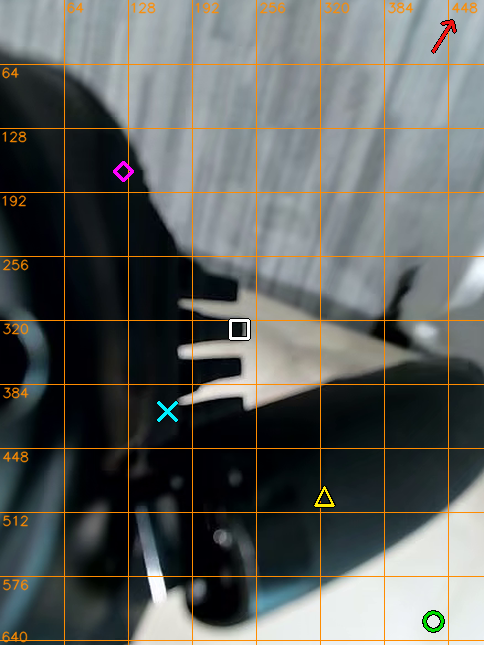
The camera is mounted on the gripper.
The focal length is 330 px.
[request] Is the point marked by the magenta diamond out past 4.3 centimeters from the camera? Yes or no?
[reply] yes
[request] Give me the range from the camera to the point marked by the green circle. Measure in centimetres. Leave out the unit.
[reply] 27.7
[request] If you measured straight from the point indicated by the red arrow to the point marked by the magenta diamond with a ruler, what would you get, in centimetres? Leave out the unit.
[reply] 70.5
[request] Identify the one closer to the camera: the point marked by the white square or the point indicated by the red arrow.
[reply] point marked by the white square
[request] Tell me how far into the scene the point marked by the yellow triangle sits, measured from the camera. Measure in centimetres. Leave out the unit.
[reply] 5.9
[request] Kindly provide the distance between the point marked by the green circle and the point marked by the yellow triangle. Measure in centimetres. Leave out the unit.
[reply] 35.1
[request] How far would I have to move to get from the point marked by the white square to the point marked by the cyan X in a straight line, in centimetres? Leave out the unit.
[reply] 5.4
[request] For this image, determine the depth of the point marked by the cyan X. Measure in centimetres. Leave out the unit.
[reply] 7.3
